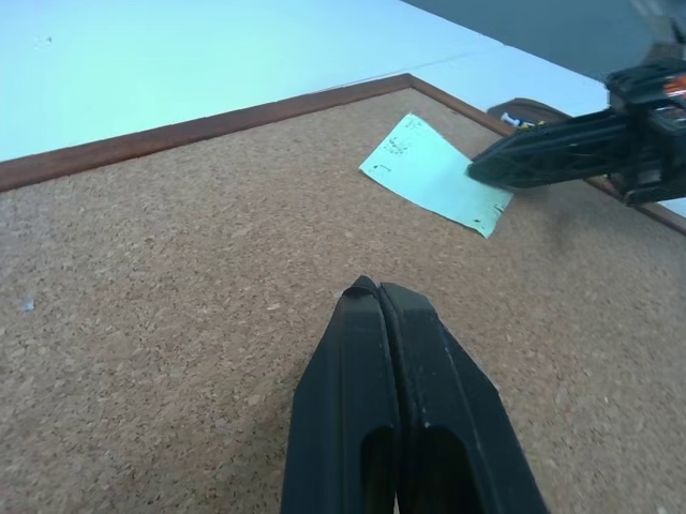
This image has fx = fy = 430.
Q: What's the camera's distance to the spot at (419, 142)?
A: 26.0 cm
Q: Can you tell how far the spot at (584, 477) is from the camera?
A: 12.4 cm
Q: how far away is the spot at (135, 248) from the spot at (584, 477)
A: 16.5 cm
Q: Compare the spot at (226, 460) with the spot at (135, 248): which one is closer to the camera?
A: The spot at (226, 460)
